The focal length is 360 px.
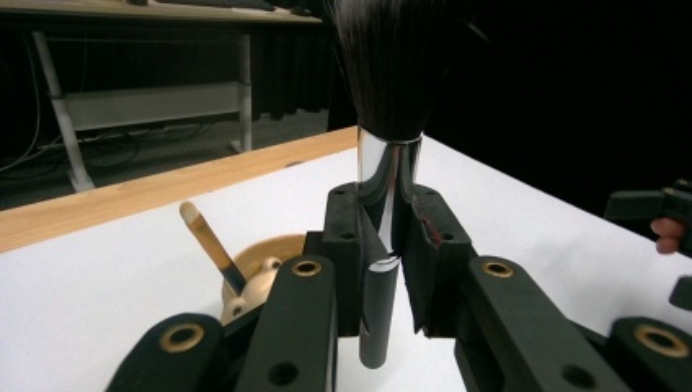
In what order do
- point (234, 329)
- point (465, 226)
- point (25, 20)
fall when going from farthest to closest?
point (25, 20) > point (465, 226) > point (234, 329)

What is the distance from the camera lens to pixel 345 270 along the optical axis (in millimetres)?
76

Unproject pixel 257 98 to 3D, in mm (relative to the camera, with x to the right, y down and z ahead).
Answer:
(-563, -615, 2223)

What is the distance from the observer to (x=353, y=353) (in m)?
0.262

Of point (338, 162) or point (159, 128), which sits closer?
point (338, 162)

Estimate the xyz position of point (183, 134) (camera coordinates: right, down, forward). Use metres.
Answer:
(-0.936, -0.357, 2.028)

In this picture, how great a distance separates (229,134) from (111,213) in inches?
72.37

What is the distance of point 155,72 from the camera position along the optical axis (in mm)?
1498

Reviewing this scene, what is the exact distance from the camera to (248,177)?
1.561ft

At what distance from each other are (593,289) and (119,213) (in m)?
0.502

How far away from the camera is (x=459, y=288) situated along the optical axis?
0.250 feet

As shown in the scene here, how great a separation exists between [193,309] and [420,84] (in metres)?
0.266

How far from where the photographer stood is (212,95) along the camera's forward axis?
1.673 metres

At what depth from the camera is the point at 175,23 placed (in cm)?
94.5

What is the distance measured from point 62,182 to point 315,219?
1.638 m

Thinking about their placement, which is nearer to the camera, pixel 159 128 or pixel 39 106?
pixel 39 106

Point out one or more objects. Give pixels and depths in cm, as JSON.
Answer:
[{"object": "makeup brush", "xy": [390, 147], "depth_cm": 8.2}]

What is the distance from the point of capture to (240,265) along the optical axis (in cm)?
22.1
